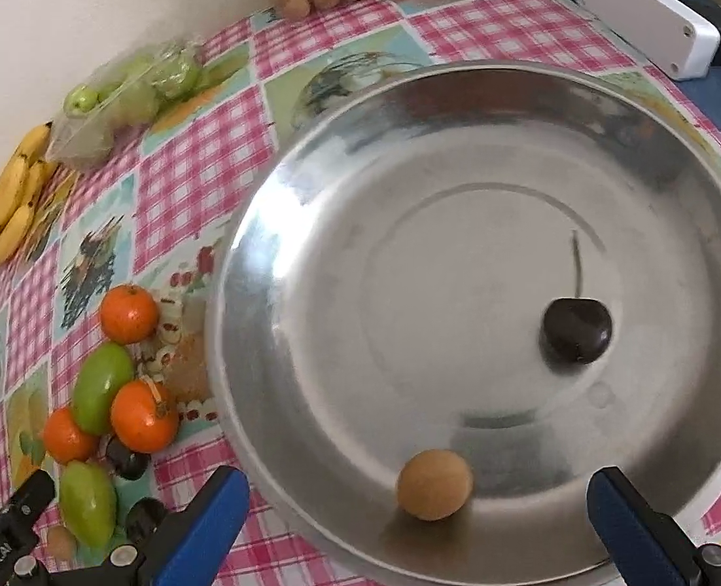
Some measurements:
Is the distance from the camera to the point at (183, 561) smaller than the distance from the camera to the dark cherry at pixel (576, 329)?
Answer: Yep.
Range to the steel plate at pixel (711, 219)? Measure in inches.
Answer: 4.7 inches.
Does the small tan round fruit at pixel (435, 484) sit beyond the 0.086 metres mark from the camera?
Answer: Yep.
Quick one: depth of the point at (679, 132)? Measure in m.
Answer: 0.126 metres.
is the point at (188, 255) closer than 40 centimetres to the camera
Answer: Yep.
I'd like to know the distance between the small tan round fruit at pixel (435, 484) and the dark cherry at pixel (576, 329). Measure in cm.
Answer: 7.3 centimetres.
